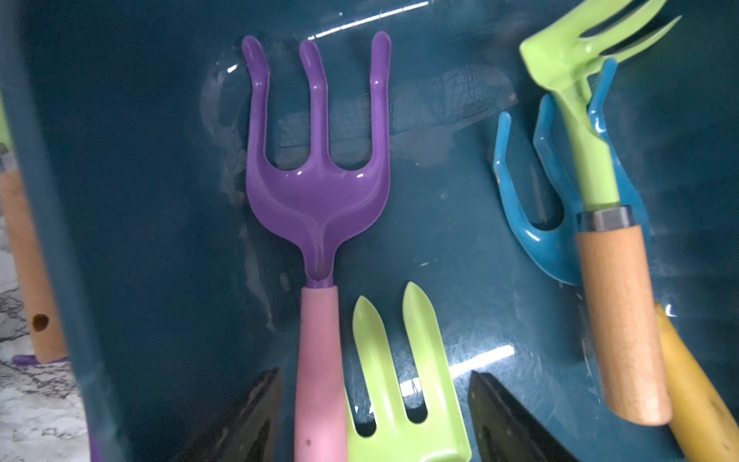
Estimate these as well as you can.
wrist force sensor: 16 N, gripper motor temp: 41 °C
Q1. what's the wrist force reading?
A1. 16 N

Q2. Compute the distance along the gripper's forward axis from the finger tips to the spot near <592, 160>. Measure in centimetres. Answer in JSON.
A2. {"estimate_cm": 4.9}

Q3. What left/right and up/down correction puts the spot near <592, 160> dead ahead of the jaws? Measure in centimetres. Answer in JSON. Count right and up as positive.
A3. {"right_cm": 9.3, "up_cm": 6.5}

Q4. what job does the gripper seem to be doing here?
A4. Looks like it's picking up or putting away small garden hand tools in a bin.

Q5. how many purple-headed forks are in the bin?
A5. just one

Q6. The purple hand rake near <318, 160> is on the left or the right of the end effector? Answer in JSON.
A6. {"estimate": "left"}

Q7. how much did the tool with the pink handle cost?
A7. Can't tell the price from a photo.

Q8. What's the straight-line gap from fingertip to the blue rake near <548, 250>? Measure in centimetres. Answer in JSON.
A8. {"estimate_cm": 10.8}

